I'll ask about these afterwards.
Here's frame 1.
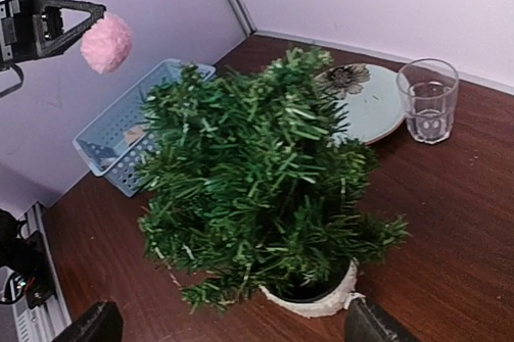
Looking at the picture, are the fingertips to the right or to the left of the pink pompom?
Right.
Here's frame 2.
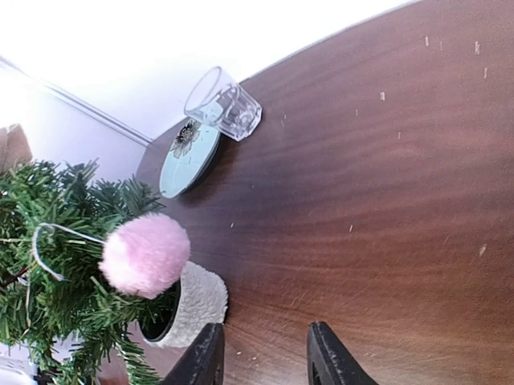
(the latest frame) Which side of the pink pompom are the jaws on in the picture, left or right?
Right.
